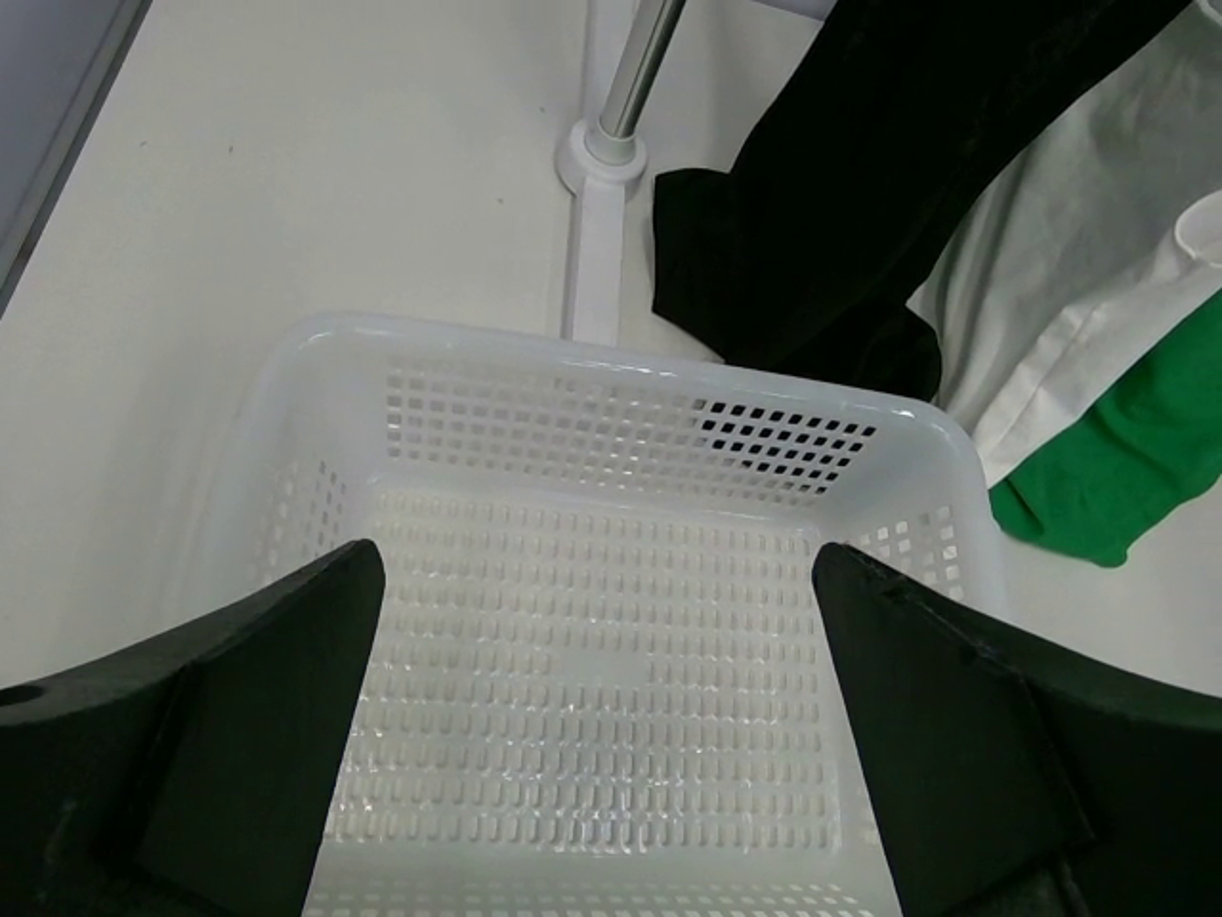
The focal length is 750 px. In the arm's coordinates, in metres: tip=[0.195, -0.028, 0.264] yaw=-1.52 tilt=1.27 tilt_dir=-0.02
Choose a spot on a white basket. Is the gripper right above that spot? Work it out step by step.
White basket: at (600, 730)
Where the gripper would land: (493, 691)
Offset right in the picture ≈ 0.055 m
Offset up in the picture ≈ -0.017 m
Picture right, in the arm's axes = (cos(yaw), sin(yaw)) = (cos(-1.52), sin(-1.52)) = (0.051, -0.999)
Picture up, in the arm's axes = (-sin(yaw), cos(yaw)) = (0.999, 0.051)
Move = offset right × picture right + offset up × picture up = 0.055 × (0.051, -0.999) + (-0.017) × (0.999, 0.051) = (-0.014, -0.056) m
Goal = tip + move = (0.195, -0.028) + (-0.014, -0.056) = (0.181, -0.084) m
Length of the move = √((-0.014)² + (-0.056)²) = 0.058 m
Lined up (within 0.02 m)? 0.058 ≥ 0.02, so no
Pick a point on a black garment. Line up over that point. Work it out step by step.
Black garment: at (795, 256)
Where the gripper would land: (493, 691)
Offset right in the picture ≈ 0.148 m
Offset up in the picture ≈ 0.241 m
Picture right, in the arm's axes = (cos(yaw), sin(yaw)) = (cos(-1.52), sin(-1.52)) = (0.051, -0.999)
Picture up, in the arm's axes = (-sin(yaw), cos(yaw)) = (0.999, 0.051)
Move = offset right × picture right + offset up × picture up = 0.148 × (0.051, -0.999) + 0.241 × (0.999, 0.051) = (0.248, -0.136) m
Goal = tip + move = (0.195, -0.028) + (0.248, -0.136) = (0.443, -0.164) m
Length of the move = √(0.248² + (-0.136)²) = 0.283 m
Lined up to begin with (within 0.02 m)? 0.283 ≥ 0.02, so no
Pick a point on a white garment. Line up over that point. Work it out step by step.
White garment: at (1066, 272)
Where the gripper would land: (493, 691)
Offset right in the picture ≈ 0.287 m
Offset up in the picture ≈ 0.220 m
Picture right, in the arm's axes = (cos(yaw), sin(yaw)) = (cos(-1.52), sin(-1.52)) = (0.051, -0.999)
Picture up, in the arm's axes = (-sin(yaw), cos(yaw)) = (0.999, 0.051)
Move = offset right × picture right + offset up × picture up = 0.287 × (0.051, -0.999) + 0.220 × (0.999, 0.051) = (0.234, -0.275) m
Goal = tip + move = (0.195, -0.028) + (0.234, -0.275) = (0.429, -0.303) m
Length of the move = √(0.234² + (-0.275)²) = 0.361 m
Lined up to begin with (within 0.02 m)? 0.361 ≥ 0.02, so no
